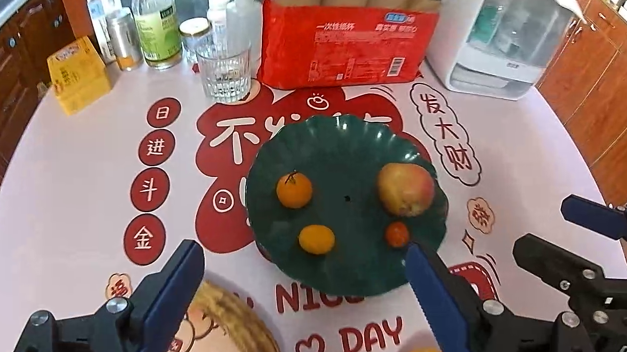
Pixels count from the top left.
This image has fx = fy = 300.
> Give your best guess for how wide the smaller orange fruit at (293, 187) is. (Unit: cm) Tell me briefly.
4.0cm or so.
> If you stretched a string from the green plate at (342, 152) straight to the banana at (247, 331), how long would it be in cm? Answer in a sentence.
It's about 24.9cm.
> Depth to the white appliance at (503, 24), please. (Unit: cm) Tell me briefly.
Depth: 39.7cm.
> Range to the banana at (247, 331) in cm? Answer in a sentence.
It's about 23.8cm away.
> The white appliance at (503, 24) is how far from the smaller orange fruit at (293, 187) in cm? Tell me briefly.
About 45.7cm.
